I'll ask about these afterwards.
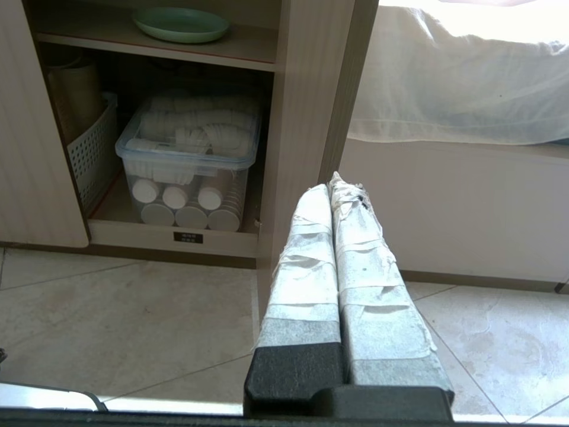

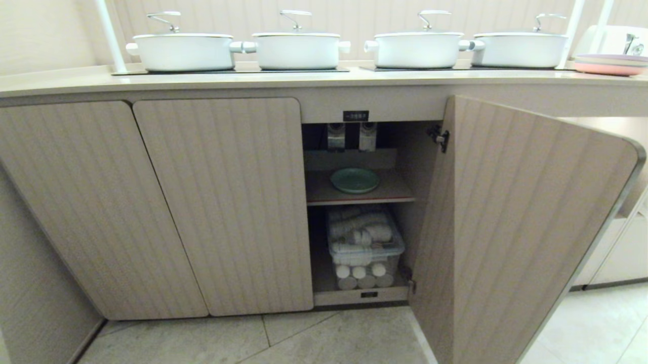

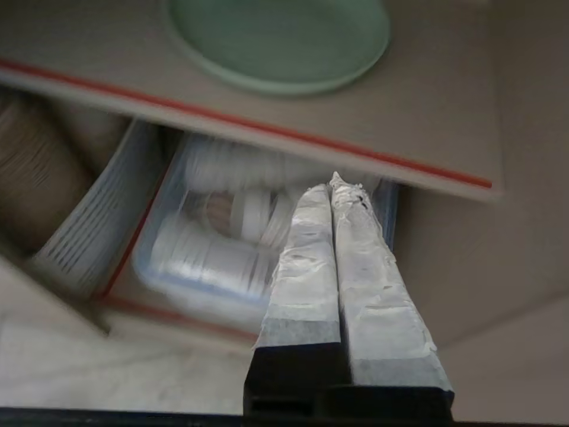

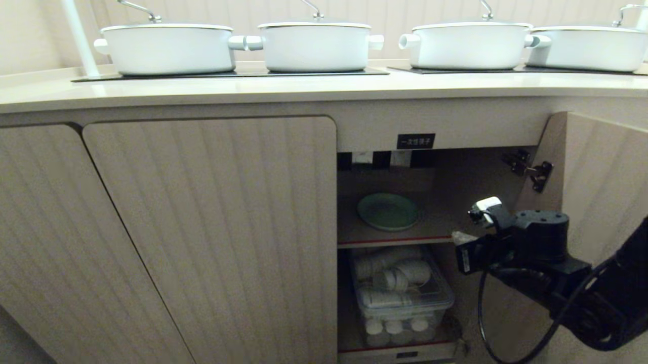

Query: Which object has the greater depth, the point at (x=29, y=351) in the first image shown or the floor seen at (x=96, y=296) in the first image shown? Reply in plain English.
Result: The floor seen at (x=96, y=296) in the first image shown sits farther back.
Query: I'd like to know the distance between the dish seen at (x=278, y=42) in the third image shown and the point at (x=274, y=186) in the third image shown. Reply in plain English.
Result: About 0.215 meters apart.
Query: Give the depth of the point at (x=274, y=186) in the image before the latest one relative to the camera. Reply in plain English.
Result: 0.531 meters.
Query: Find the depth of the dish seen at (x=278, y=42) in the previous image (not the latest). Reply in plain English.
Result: The depth is 0.352 meters.
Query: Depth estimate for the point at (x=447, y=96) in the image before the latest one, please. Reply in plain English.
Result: The point at (x=447, y=96) in the image before the latest one sits about 0.342 meters away.
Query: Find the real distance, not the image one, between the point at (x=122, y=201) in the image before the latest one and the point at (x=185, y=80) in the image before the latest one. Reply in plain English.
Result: That's roughly 0.355 meters.
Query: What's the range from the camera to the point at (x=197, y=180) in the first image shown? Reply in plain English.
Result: Roughly 0.874 meters.
